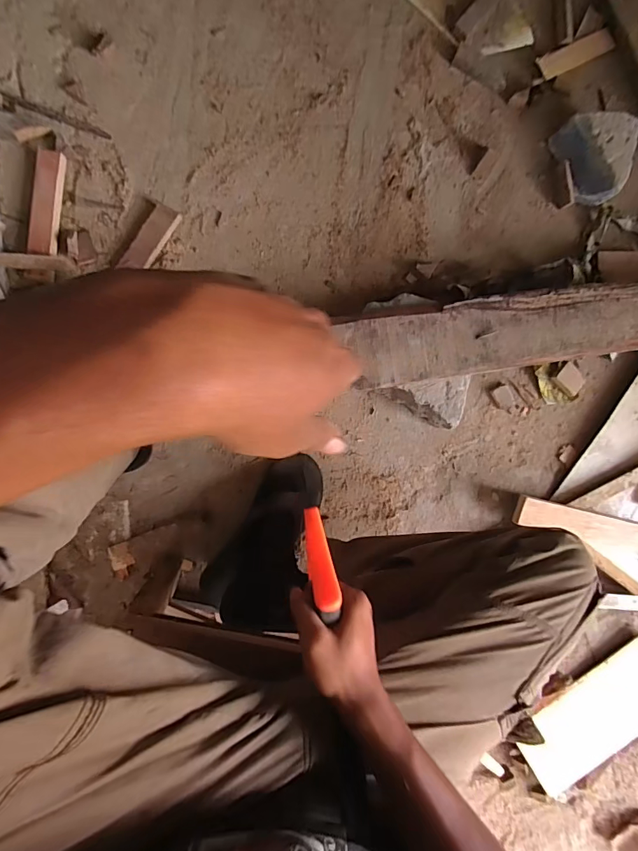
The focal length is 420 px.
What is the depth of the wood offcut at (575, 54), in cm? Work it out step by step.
Endpoints: (540, 71), (612, 37)
Physical size ≈ 14.5 cm
Size in pixels = √((612 - 540)² + (71 - 37)²) = 80 px
Depth = focal length × physical size / size in pixels = 420 × 14.5 / 80 = 76.1 cm
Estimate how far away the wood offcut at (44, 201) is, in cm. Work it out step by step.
Endpoints: (52, 150), (40, 255)
Physical size ≈ 16.0 cm
Size in pixels = √((52 - 40)² + (255 - 150)²) = 106 px
Depth = focal length × physical size / size in pixels = 420 × 16.0 / 106 = 63.4 cm
